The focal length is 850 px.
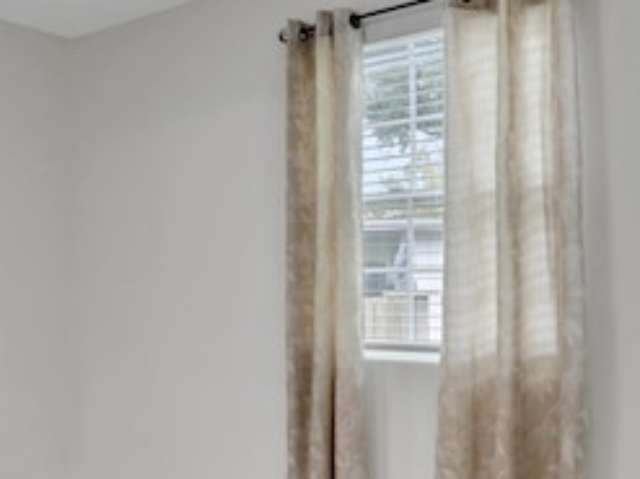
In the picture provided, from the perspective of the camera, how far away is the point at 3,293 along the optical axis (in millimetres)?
4202

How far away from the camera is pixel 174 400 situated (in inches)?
163

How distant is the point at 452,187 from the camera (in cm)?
333

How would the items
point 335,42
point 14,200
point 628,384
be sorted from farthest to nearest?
point 14,200 > point 335,42 > point 628,384

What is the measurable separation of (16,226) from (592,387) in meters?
2.80

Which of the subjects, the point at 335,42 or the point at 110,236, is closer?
the point at 335,42

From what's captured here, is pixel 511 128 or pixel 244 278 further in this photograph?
pixel 244 278

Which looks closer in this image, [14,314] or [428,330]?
[428,330]

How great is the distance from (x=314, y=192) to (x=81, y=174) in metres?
1.59

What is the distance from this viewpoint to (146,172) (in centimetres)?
430

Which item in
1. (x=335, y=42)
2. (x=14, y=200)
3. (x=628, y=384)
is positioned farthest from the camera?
(x=14, y=200)

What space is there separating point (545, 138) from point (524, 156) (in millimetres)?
88

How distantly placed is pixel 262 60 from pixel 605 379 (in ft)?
6.40

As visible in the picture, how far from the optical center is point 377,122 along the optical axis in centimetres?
370

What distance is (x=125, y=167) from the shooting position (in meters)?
4.39

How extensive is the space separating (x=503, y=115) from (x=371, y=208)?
27.6 inches

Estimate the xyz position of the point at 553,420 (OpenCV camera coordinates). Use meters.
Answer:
(0.76, 0.62, 3.10)

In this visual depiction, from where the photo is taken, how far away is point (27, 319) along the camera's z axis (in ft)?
14.2

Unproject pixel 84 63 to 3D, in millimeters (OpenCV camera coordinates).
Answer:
(-1304, -979, 4615)

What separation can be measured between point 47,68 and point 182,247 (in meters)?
1.33

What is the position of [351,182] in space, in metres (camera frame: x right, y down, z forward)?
(0.10, -0.22, 3.55)

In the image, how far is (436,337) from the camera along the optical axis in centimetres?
351

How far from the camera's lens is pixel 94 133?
454cm
